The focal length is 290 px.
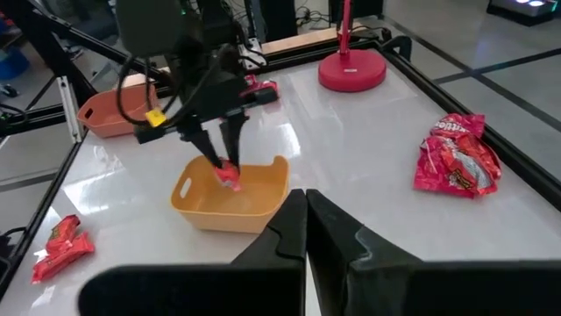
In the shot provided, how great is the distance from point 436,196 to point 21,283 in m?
0.579

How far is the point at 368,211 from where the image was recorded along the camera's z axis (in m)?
0.386

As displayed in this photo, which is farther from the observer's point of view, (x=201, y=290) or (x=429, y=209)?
(x=429, y=209)

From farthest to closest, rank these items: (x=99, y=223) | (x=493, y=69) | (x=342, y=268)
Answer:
(x=493, y=69) > (x=99, y=223) > (x=342, y=268)

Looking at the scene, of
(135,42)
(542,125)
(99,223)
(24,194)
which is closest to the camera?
(135,42)

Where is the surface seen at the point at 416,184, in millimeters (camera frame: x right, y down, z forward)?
(191, 37, 395)

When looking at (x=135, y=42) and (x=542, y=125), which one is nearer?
(x=135, y=42)

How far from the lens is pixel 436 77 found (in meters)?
2.099

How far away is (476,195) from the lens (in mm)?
376

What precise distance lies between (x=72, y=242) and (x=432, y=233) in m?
0.483

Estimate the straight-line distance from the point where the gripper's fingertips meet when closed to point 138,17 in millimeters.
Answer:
226

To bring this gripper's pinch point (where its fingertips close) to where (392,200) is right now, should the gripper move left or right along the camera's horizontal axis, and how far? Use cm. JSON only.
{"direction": "right", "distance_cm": 14.4}

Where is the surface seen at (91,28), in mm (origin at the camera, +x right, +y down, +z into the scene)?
(-1645, -1130, 2475)

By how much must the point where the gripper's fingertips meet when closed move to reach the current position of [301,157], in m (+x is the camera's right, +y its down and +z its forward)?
(0.026, -0.019, 0.371)

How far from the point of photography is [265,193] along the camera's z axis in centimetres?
42.7

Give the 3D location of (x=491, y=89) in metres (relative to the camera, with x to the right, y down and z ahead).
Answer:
(1.427, -0.462, 1.904)

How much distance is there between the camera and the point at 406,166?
0.431 metres

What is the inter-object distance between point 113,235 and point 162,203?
0.267ft

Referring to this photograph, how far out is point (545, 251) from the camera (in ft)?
1.028

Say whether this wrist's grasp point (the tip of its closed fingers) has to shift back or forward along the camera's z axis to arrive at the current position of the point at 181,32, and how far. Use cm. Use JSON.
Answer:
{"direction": "forward", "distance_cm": 14.4}

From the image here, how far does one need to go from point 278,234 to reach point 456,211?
1.230 feet

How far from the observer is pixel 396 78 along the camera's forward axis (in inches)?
23.97

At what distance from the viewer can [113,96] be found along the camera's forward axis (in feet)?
2.119

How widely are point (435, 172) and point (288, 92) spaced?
350 millimetres

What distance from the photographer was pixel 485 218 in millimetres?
352

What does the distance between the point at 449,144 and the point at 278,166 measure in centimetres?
25.3

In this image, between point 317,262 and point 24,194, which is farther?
point 24,194
